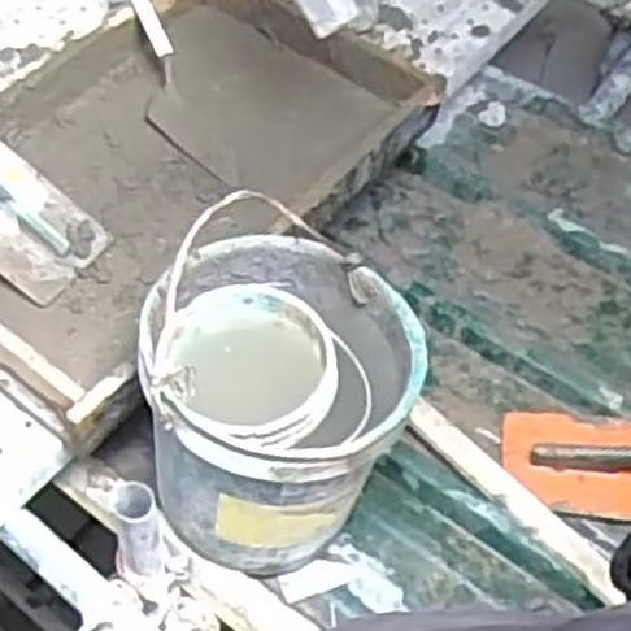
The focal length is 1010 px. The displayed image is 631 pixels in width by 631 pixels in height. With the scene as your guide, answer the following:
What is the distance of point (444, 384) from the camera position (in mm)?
1492

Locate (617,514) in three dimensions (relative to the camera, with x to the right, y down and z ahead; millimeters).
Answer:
(390, 259, 1377)

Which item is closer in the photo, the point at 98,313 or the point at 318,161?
the point at 98,313

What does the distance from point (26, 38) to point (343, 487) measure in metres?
1.087

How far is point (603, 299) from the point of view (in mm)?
1607

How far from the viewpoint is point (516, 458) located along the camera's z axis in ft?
4.637

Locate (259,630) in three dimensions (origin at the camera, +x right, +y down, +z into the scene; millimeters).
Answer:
(-71, 388, 1254)

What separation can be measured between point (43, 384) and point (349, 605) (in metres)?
0.473

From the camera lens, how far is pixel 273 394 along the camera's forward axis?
122.9 centimetres

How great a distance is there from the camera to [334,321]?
1.282 meters

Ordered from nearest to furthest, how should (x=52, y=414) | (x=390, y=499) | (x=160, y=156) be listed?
(x=52, y=414)
(x=390, y=499)
(x=160, y=156)

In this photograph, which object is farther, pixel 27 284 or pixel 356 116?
pixel 356 116

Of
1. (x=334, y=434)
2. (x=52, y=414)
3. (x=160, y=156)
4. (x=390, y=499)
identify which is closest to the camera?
(x=334, y=434)

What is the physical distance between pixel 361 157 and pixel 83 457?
0.580 meters

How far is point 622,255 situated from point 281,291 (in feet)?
2.226

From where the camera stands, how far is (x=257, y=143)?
5.105 feet

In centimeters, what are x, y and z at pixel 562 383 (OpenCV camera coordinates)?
(34.9, 9.7, 149.3)

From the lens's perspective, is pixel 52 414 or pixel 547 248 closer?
pixel 52 414

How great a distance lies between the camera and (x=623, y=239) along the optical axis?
1690 mm

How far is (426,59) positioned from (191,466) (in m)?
0.947

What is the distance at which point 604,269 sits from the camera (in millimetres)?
1645

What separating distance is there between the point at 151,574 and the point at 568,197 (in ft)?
3.137

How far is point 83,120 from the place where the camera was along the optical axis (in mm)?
1578
